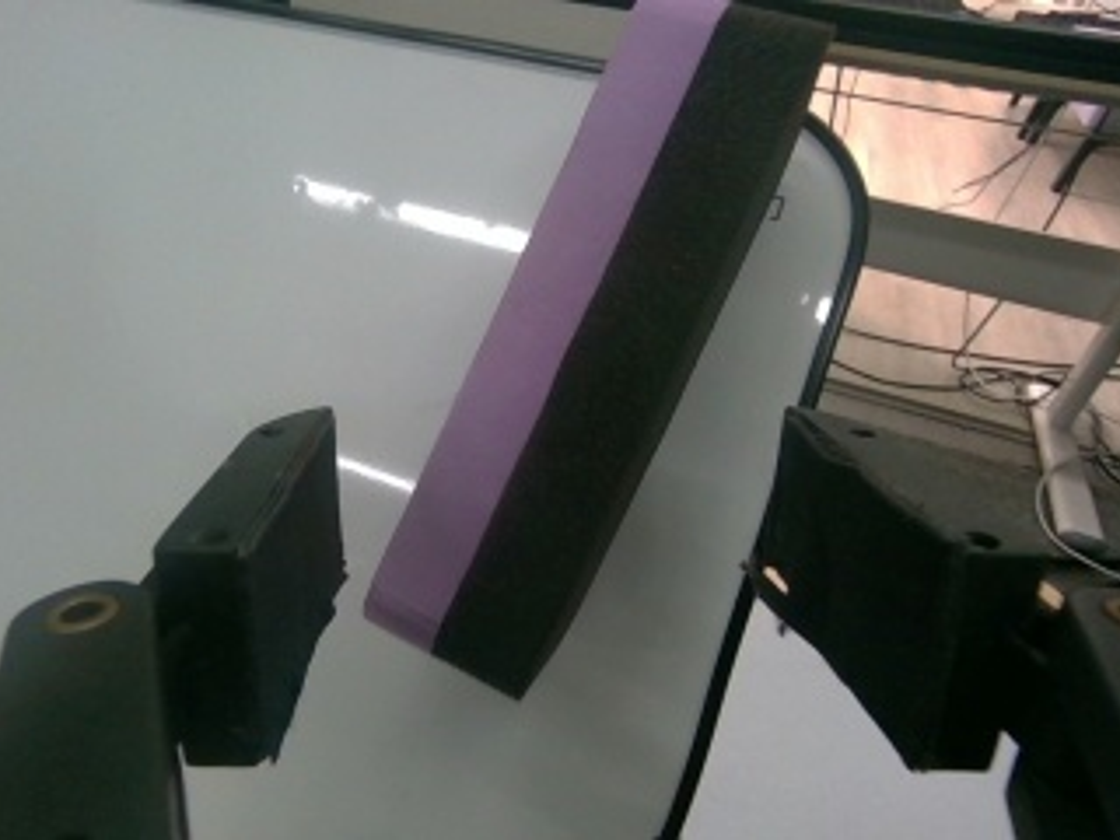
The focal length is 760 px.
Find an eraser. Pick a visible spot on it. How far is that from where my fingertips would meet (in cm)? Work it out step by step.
Where the fingertips would meet: at (548, 463), depth ≈ 11.2 cm
Eraser: at (589, 351), depth ≈ 11.8 cm
Ahead = object depth - fingertip depth = 11.8 - 11.2 = 0.6 cm
Right of the fingertips ≈ 0.7 cm
Down from the fingertips ≈ -1.7 cm
Total distance = √(ahead² + right² + down²) = √(0.6² + 0.7² + (-1.7)²) = 1.9 cm
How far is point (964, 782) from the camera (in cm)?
30.8
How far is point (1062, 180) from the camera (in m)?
2.264
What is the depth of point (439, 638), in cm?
12.0
